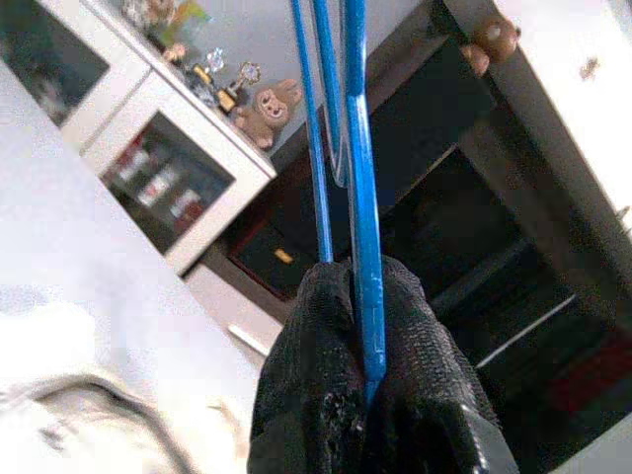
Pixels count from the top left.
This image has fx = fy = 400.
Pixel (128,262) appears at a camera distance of 0.53 meters.
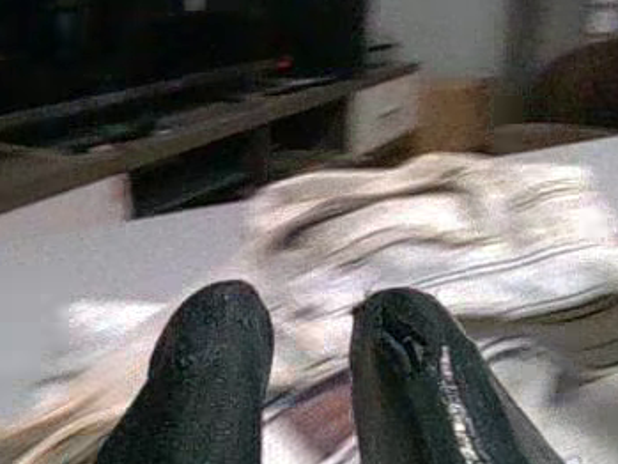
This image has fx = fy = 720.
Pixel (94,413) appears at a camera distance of 0.23 meters.
